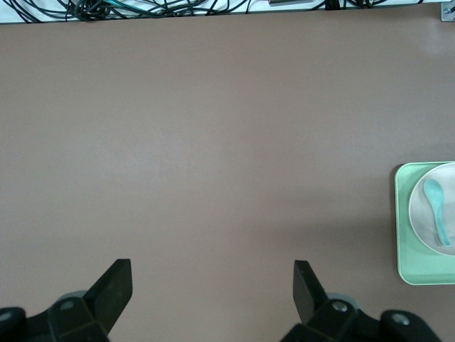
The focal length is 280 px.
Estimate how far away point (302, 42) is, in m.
0.603
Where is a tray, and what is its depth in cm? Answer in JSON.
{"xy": [422, 266], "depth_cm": 59.0}
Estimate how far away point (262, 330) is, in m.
0.608
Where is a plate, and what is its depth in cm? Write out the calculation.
Position in the image: (421, 213)
Endpoints: (431, 169), (431, 249)
Size in pixels = 249 - 169 = 80 px
Physical size ~ 16.7 cm
Depth = focal length * physical size / size in pixels = 280 * 16.7 / 80 = 58.5 cm
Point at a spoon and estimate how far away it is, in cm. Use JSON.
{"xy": [434, 192], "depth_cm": 57.8}
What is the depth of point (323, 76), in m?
0.603
